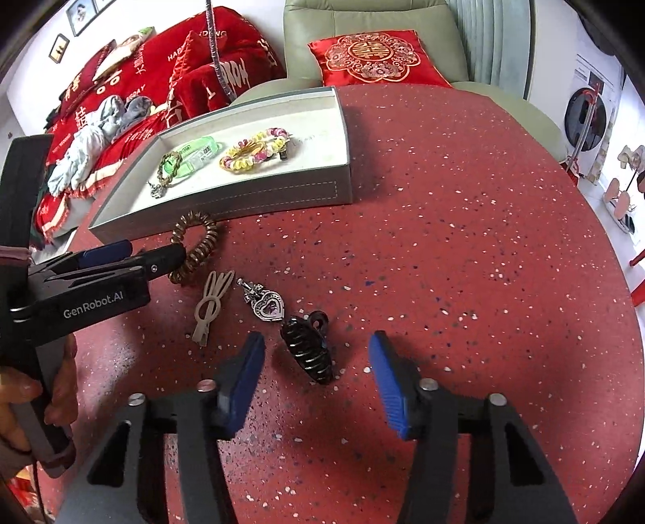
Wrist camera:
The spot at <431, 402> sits 64mm from the camera.
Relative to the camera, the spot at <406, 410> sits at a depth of 65mm.
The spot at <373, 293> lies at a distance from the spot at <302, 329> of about 55mm.
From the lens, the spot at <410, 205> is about 175mm away.
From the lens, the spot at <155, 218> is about 188mm away.
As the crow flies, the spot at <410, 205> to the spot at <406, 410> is 152mm.
